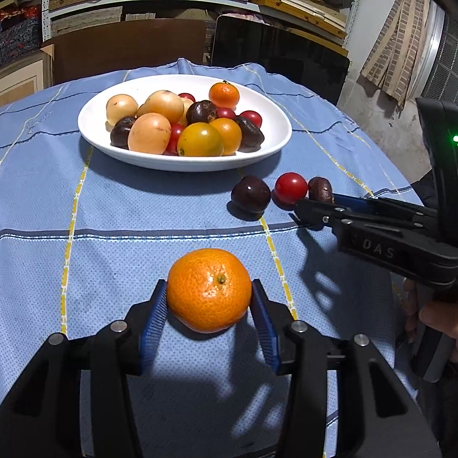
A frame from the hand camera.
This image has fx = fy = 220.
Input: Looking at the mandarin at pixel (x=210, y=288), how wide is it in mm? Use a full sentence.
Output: The real-world width of the mandarin at pixel (x=210, y=288) is close to 43 millimetres.
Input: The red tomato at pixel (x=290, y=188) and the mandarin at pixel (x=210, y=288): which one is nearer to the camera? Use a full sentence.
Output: Looking at the red tomato at pixel (x=290, y=188) and the mandarin at pixel (x=210, y=288), what sits nearer the lens is the mandarin.
